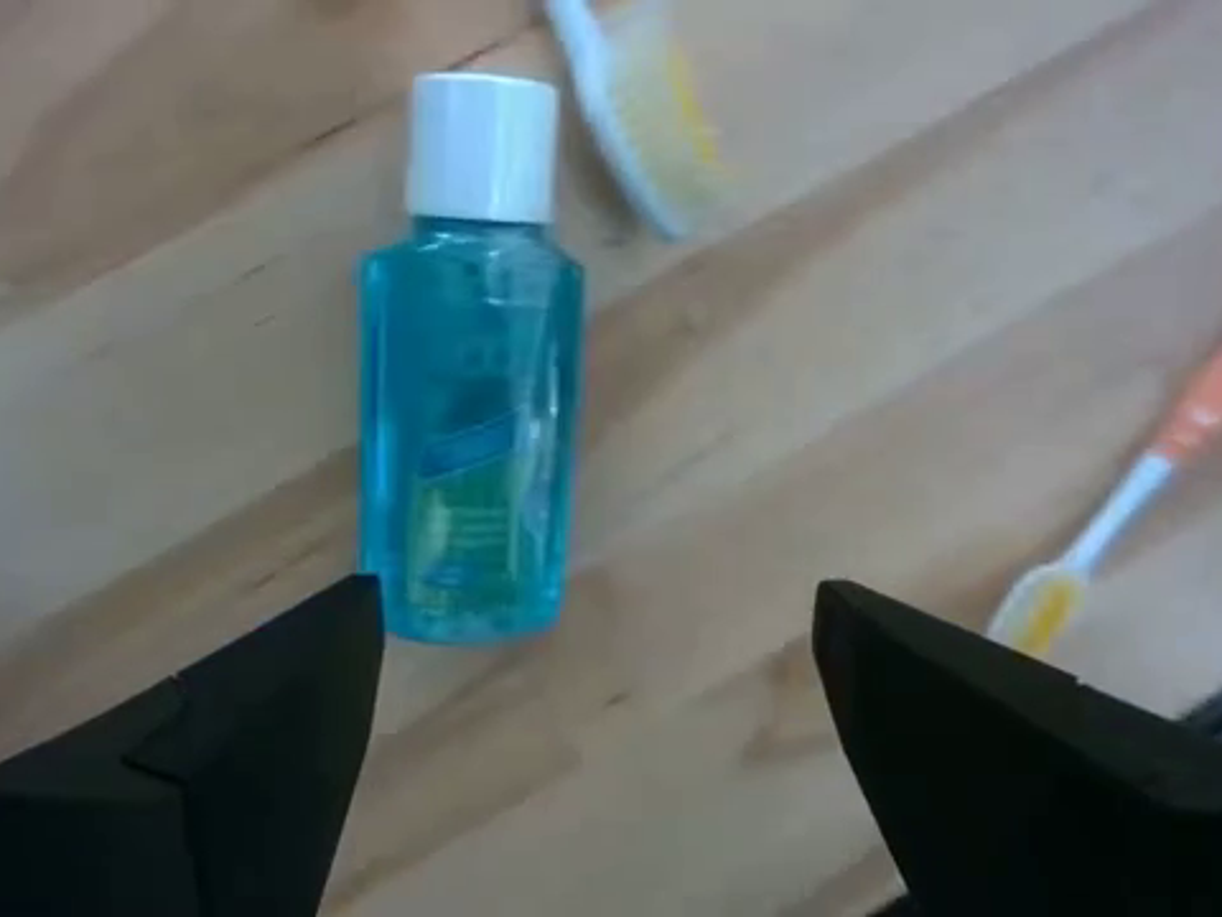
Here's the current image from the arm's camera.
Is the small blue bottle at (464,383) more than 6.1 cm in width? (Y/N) N
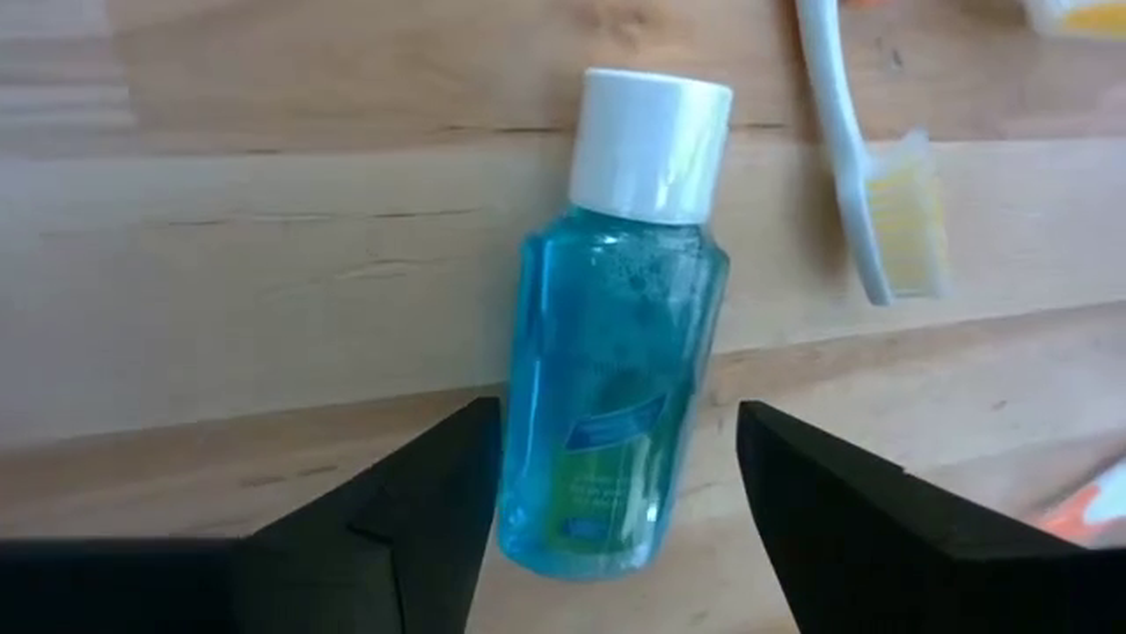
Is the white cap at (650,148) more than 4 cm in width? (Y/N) N
